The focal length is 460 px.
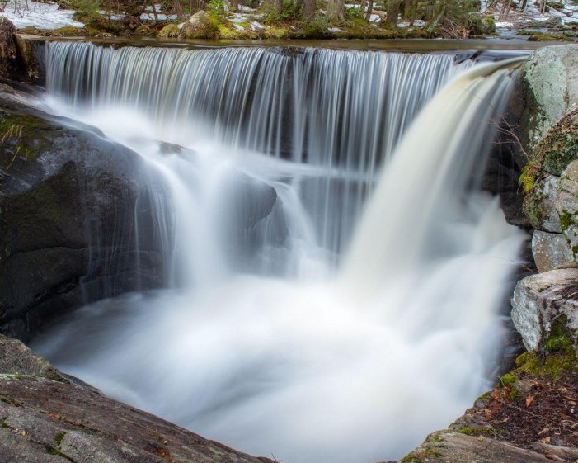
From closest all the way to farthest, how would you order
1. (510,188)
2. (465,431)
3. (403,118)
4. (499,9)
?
(465,431)
(510,188)
(403,118)
(499,9)

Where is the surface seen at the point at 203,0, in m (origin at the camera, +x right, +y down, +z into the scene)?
(-3.64, -9.81, 19.50)

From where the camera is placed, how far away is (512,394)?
2808 mm

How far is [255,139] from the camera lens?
327 inches

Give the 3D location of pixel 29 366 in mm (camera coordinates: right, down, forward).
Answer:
(-1614, 833, 2906)

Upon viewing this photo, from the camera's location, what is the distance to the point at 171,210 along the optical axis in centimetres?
610

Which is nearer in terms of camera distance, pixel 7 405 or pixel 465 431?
pixel 7 405

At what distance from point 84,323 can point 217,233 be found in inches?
79.4

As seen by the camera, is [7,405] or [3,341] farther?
[3,341]

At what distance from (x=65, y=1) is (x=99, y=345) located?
1585 cm

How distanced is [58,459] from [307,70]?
7.26m

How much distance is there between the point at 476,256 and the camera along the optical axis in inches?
224

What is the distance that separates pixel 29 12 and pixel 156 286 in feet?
49.3

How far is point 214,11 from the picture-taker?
48.3ft

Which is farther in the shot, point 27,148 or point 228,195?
point 228,195

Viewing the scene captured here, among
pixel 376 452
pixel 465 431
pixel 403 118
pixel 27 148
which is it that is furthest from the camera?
pixel 403 118

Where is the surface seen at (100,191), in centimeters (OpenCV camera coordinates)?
(-221, -47, 542)

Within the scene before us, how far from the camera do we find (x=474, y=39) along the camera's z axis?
14932 mm

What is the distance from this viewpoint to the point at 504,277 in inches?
199

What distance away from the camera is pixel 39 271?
16.2 feet

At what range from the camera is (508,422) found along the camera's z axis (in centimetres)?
257

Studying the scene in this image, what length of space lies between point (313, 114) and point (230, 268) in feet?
10.3

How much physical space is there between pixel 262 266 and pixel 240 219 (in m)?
0.76
